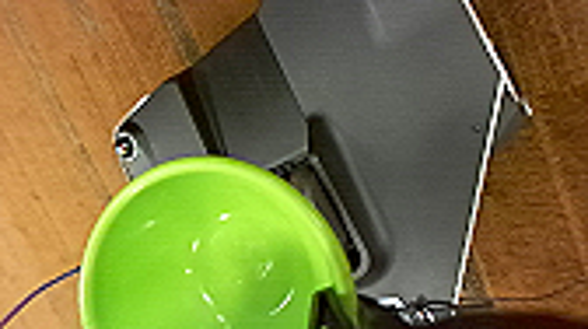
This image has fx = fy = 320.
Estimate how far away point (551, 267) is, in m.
0.634
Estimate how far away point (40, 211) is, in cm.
135.8
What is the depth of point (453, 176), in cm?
36.8
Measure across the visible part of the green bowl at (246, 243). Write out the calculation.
True size ≈ 10.8 cm
Edge pixels: (89, 243), (337, 243)
Apparent size = 337 − 89 = 248 px
